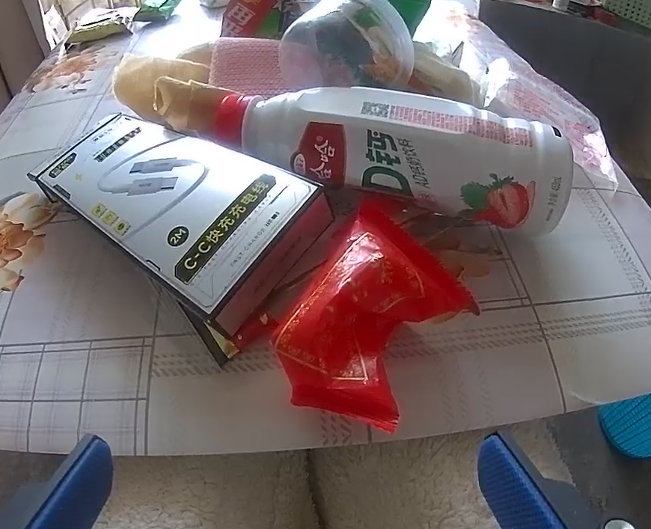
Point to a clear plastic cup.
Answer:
[345, 37]

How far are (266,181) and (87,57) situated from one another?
1.389ft

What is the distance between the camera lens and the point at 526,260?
258 mm

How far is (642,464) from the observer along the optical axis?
611 mm

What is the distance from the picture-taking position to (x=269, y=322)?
219 millimetres

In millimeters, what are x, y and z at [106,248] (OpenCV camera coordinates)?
(-132, -12, 258)

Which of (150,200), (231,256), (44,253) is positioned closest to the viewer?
(231,256)

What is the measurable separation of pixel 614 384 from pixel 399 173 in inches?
6.32

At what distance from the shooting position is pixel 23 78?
1.102m

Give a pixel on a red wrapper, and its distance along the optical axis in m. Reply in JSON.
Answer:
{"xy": [358, 316], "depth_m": 0.191}

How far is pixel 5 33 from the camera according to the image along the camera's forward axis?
3.185 ft

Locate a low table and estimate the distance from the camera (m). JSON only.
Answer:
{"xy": [33, 361], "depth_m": 0.205}

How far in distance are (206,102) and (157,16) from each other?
39.5 centimetres

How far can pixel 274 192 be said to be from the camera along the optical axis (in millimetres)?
217

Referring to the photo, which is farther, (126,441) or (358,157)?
(358,157)

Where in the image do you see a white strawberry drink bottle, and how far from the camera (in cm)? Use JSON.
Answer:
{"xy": [414, 155], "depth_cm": 22.8}

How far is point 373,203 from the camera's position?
0.229m

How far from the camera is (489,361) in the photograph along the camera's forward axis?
214 mm

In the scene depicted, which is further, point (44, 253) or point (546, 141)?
point (44, 253)

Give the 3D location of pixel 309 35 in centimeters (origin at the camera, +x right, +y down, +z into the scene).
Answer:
(-0.8, -14.1, 25.8)

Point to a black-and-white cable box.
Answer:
(186,218)

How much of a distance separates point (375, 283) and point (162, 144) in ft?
0.517
